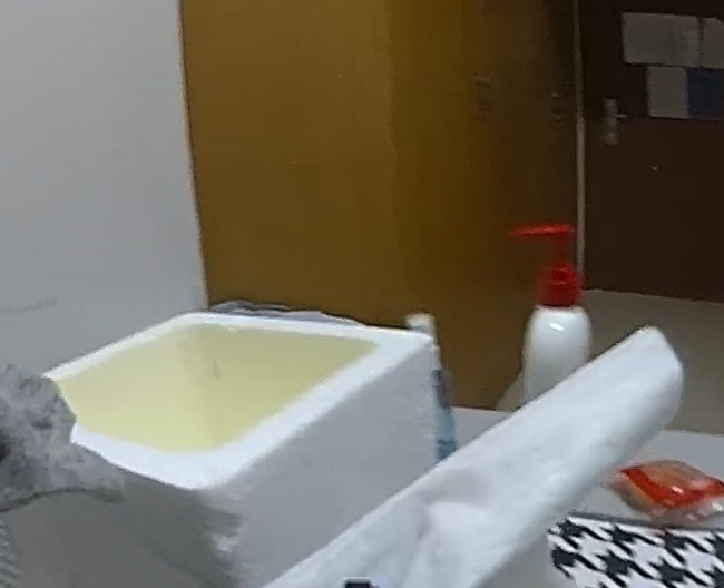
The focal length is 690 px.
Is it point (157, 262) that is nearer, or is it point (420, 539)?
point (420, 539)

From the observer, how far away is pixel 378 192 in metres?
1.582

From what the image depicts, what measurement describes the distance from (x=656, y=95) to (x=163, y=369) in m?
3.742

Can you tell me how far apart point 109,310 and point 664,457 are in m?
1.343

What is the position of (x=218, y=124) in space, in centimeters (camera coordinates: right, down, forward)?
(-37.3, -45.2, 172.9)

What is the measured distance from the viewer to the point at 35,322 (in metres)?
1.353

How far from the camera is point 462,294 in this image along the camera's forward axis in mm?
2014

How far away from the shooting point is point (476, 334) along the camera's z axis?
216.7 cm

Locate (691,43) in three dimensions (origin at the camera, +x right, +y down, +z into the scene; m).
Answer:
(1.769, -1.476, 3.323)

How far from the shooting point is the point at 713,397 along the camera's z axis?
2366 mm

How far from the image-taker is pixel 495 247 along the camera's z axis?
2304 millimetres

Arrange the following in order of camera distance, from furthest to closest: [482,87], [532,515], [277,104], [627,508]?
1. [482,87]
2. [277,104]
3. [627,508]
4. [532,515]

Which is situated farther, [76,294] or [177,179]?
[177,179]

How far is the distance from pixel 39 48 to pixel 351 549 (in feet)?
4.918

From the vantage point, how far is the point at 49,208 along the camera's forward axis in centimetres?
137.7

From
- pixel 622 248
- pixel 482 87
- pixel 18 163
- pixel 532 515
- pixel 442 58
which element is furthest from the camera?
pixel 622 248

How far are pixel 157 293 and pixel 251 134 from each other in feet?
1.527

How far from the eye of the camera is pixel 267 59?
161.6 centimetres

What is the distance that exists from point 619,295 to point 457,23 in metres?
2.371

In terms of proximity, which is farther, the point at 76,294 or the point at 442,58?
the point at 442,58

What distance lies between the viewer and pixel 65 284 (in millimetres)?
1427

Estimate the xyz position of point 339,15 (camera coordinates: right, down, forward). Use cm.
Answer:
(-6.0, -65.7, 150.6)

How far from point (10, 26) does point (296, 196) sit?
811mm
